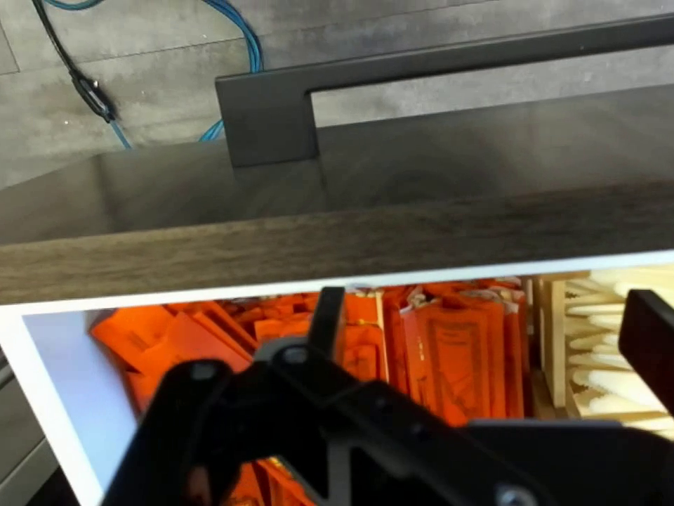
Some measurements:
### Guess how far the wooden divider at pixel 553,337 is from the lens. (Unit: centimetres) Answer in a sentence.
The wooden divider at pixel 553,337 has a depth from the camera of 20.2 centimetres.

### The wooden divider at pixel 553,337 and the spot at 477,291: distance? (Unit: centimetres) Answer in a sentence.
The distance from the wooden divider at pixel 553,337 to the spot at 477,291 is 3.8 centimetres.

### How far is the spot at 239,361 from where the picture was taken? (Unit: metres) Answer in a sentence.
Measured from the camera, the spot at 239,361 is 0.227 metres away.

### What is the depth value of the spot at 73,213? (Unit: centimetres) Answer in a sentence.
From the viewpoint of this photo, the spot at 73,213 is 18.2 centimetres away.

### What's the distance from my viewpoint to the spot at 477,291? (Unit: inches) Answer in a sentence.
In camera coordinates, the spot at 477,291 has a depth of 8.9 inches.

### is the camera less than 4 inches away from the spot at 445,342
No

